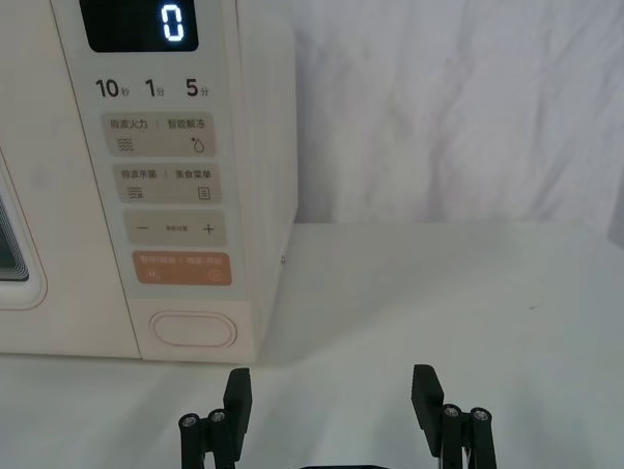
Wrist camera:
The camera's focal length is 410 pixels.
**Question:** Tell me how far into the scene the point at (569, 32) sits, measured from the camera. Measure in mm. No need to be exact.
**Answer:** 491

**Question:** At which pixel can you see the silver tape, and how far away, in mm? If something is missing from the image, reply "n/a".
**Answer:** n/a

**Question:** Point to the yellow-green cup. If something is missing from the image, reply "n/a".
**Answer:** n/a

